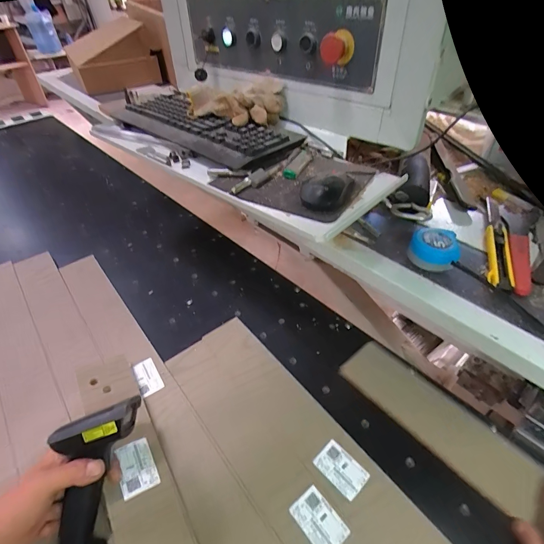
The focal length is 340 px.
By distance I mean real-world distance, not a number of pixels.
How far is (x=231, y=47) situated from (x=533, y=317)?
0.666m

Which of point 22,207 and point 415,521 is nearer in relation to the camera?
point 415,521

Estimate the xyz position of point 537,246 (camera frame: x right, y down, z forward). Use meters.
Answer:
(0.406, -0.039, 0.526)

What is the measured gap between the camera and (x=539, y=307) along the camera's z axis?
1.478 feet

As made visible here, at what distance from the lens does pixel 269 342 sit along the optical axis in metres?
0.589

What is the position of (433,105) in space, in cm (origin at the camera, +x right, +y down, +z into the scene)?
(23.2, -23.9, 49.3)

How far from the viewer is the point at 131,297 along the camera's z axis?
67.6 centimetres

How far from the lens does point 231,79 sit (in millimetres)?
682

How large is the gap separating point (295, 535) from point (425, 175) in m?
0.577

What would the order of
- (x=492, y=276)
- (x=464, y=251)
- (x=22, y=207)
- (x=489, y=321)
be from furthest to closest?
(x=22, y=207) > (x=464, y=251) > (x=492, y=276) > (x=489, y=321)

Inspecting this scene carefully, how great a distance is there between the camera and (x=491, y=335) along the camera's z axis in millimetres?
420

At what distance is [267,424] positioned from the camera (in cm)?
48.3

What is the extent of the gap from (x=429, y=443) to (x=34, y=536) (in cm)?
47.2

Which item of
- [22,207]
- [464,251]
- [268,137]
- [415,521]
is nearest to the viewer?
[415,521]

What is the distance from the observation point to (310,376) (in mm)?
534

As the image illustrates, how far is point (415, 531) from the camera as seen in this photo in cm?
37.4

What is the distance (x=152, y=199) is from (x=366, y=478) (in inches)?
31.81

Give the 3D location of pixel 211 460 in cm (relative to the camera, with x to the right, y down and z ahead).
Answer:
(-7.4, 23.3, 42.4)

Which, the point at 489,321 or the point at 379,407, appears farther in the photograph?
the point at 379,407

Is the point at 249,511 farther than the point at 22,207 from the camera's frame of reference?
No

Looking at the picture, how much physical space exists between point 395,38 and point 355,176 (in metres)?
0.186

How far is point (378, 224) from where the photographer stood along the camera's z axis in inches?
24.23

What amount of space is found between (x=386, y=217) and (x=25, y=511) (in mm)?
616
